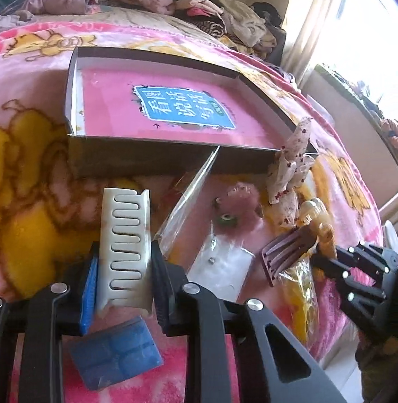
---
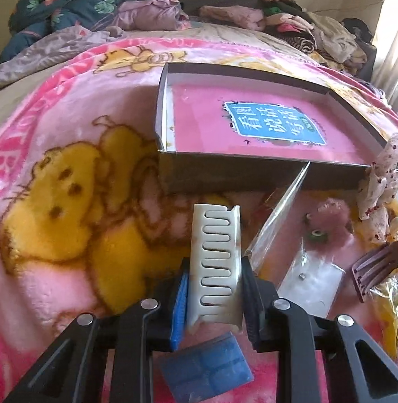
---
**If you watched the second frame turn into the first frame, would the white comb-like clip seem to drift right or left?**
left

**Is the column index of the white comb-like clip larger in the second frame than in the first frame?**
yes

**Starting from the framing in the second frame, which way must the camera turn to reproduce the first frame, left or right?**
right

